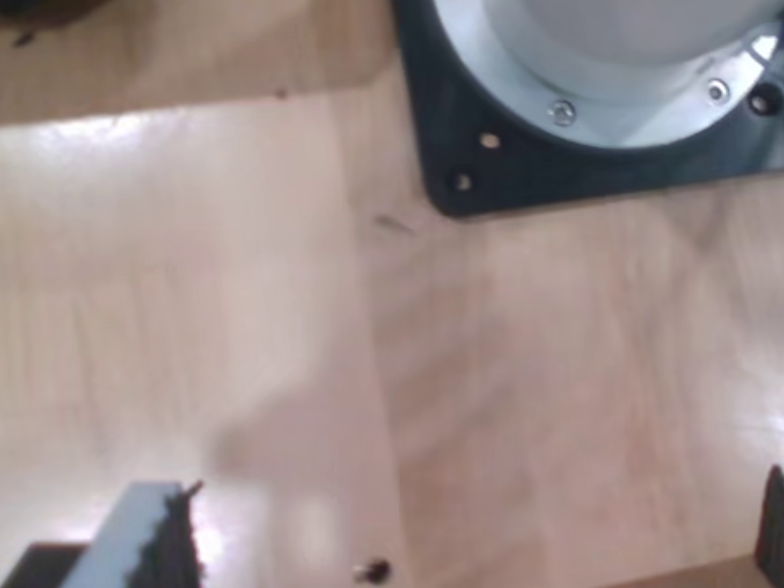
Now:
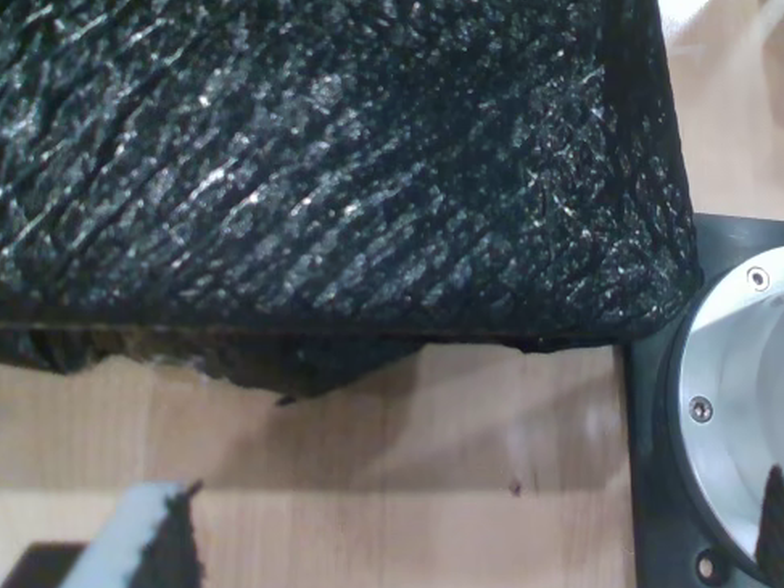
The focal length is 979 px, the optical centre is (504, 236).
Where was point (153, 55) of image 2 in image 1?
out of view
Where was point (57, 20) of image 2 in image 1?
out of view
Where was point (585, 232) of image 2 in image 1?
out of view
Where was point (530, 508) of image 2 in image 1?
[298, 110]
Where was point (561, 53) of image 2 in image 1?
out of view
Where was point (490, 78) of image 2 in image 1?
out of view
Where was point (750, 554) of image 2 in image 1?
[513, 112]
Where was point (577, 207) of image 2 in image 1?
out of view
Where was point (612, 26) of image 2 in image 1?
out of view
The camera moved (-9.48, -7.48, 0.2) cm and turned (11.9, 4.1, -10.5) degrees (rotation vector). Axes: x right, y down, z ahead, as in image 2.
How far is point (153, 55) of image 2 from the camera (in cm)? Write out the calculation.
Match in image 1: out of view, so can't triangulate
Depth ≈ 21.9 cm
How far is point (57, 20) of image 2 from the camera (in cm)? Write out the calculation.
Match in image 1: out of view, so can't triangulate
Depth ≈ 21.5 cm
